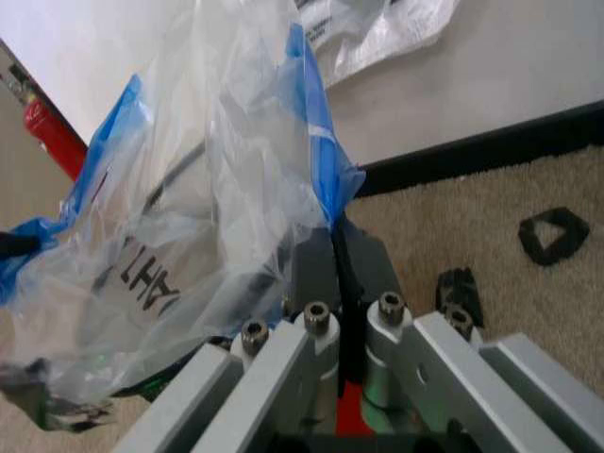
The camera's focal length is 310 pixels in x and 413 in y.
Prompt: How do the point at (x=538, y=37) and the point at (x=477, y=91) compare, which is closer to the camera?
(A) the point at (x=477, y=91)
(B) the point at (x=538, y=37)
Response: B

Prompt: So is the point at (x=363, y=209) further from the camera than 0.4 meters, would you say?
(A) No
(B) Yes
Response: B

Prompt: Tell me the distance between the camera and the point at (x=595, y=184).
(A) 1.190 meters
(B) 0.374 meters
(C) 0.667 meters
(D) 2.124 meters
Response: B

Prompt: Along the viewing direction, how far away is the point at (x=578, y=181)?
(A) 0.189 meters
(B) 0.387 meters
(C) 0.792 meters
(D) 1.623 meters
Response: B

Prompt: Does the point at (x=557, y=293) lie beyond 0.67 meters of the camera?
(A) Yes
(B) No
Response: B

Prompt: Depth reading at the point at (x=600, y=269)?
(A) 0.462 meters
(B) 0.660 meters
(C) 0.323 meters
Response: C

